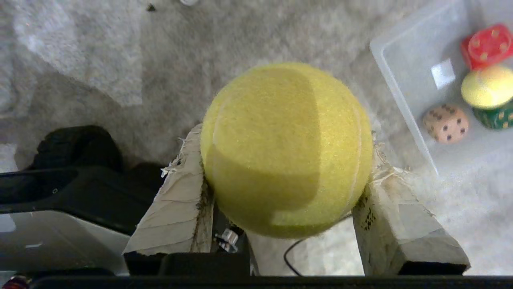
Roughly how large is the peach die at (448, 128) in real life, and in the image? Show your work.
True span ~ 6.8 cm
Opposite edges: (436, 106), (456, 141)
Span in pixels = sqrt((456 - 436)**2 + (141 - 106)**2) = 40 px
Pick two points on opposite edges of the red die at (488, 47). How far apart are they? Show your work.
True span ~ 5.4 cm
Opposite edges: (481, 30), (496, 64)
Span in pixels = sqrt((496 - 481)**2 + (64 - 30)**2) = 37 px
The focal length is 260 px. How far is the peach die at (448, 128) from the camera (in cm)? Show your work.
Depth = focal length * true span / span in pixels = 260 * 6.8 / 40 = 44.2 cm
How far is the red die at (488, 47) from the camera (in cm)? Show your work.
Depth = focal length * true span / span in pixels = 260 * 5.4 / 37 = 37.9 cm
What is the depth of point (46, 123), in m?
0.48
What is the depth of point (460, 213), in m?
0.58
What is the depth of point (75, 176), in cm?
31.6
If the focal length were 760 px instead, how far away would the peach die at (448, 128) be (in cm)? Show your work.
Depth = focal length * true span / span in pixels = 760 * 6.8 / 40 = 129.2 cm
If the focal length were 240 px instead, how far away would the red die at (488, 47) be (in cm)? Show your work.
Depth = focal length * true span / span in pixels = 240 * 5.4 / 37 = 35.0 cm
